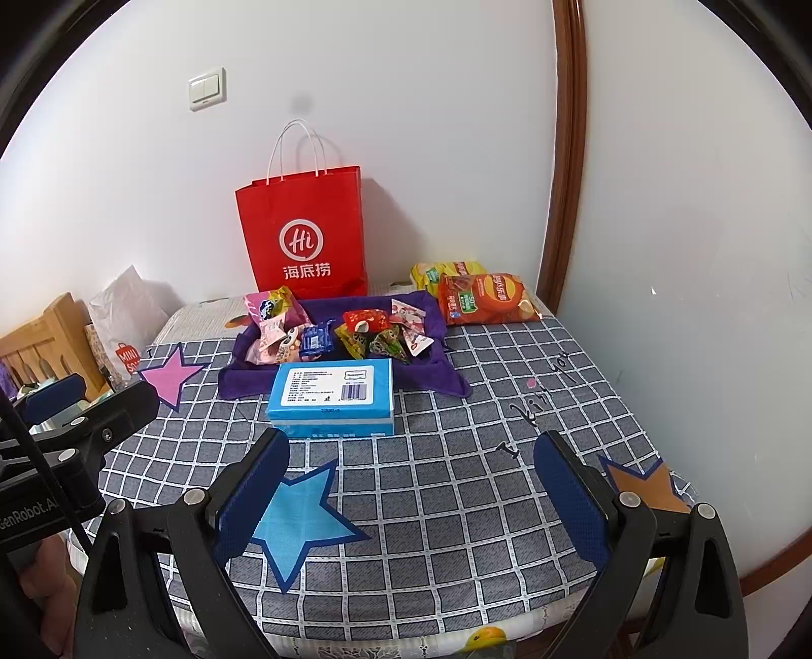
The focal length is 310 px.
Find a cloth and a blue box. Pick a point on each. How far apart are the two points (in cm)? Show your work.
Cloth: pixel (430, 371), depth ≈ 43.7 cm
Blue box: pixel (317, 399), depth ≈ 35.8 cm
Offset across the image ≈ 14.1 cm
Depth offset = 43.7 - 35.8 = 7.9 cm
Distance = √(offset across the image² + depth offset²) = √(14.1² + 7.9²) = 16.2 cm
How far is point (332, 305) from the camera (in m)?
0.59
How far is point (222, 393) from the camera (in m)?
0.42
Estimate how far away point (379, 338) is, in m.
0.46
